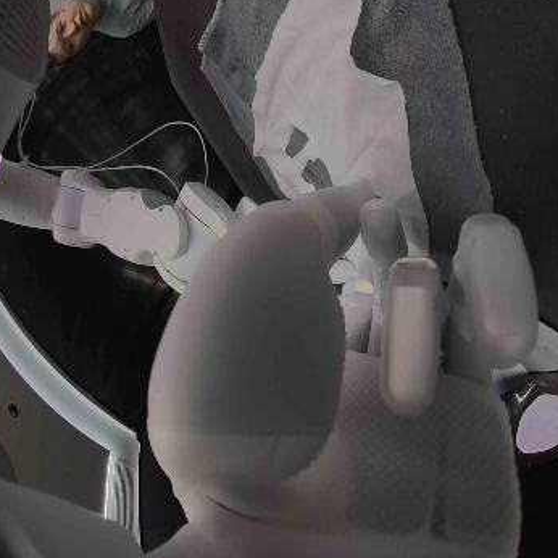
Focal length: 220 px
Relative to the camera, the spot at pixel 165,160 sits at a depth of 99.7 centimeters.
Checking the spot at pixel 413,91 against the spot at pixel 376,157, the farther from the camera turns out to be the spot at pixel 376,157.
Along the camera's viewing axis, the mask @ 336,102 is 10.8 centimeters out.
